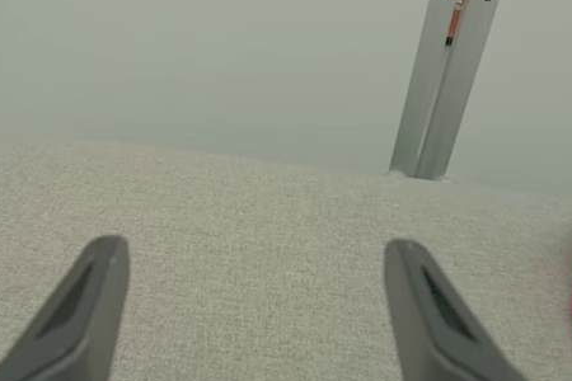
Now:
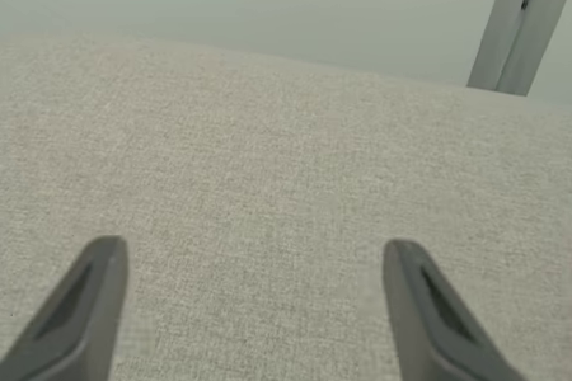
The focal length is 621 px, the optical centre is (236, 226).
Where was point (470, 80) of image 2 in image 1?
[393, 161]
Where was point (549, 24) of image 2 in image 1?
[459, 108]
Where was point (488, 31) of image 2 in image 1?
[405, 116]
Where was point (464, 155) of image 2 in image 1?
[379, 245]
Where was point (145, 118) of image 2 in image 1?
[82, 225]
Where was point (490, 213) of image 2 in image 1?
hidden
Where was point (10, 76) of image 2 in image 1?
out of view
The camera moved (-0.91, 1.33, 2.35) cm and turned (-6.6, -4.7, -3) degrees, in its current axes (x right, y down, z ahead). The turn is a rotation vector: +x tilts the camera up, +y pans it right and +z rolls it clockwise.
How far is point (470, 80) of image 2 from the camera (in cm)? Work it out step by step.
Match in image 1: (393, 161)
Lens distortion: small
With the camera's turn undone = (393, 161) rotated by (6.6, 4.7, 3) degrees = (457, 95)
Disparity in y = 95 − 80 = 15 px
Pixels from centre = 95 − 226 = -131 px
Depth = (focal length × move down − pixels from centre × move ahead) ÷ disparity = (621 × 1.33 − (-131) × 2.35) ÷ 15 = (825.93 − (-307.85)) ÷ 15 = 1133.78 ÷ 15 = 75.6 cm
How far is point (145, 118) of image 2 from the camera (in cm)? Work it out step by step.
Match in image 1: (82, 225)
Lens distortion: small
With the camera's turn undone = (82, 225) rotated by (6.6, 4.7, 3) degrees = (136, 147)
Disparity in y = 147 − 118 = 29 px
Pixels from centre = 147 − 226 = -79 px
Depth = (focal length × move down − pixels from centre × move ahead) ÷ disparity = (621 × 1.33 − (-79) × 2.35) ÷ 29 = (825.93 − (-185.65)) ÷ 29 = 1011.58 ÷ 29 = 34.9 cm
